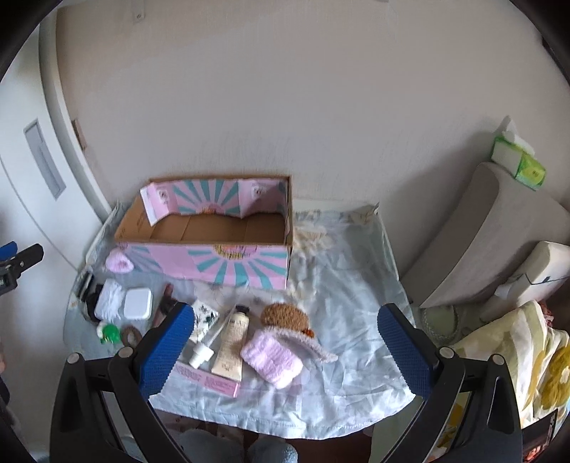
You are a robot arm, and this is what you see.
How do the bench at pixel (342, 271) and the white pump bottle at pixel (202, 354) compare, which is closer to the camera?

The white pump bottle is nearer the lens.

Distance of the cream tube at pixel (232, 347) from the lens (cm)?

26.4 centimetres.

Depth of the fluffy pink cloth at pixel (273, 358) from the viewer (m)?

I'd estimate 0.245 metres.

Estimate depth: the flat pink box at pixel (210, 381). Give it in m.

About 0.234 metres from the camera.

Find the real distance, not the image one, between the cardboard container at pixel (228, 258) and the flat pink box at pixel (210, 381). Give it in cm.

17.5 centimetres

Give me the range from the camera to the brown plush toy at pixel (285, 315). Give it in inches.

About 10.6 inches from the camera.

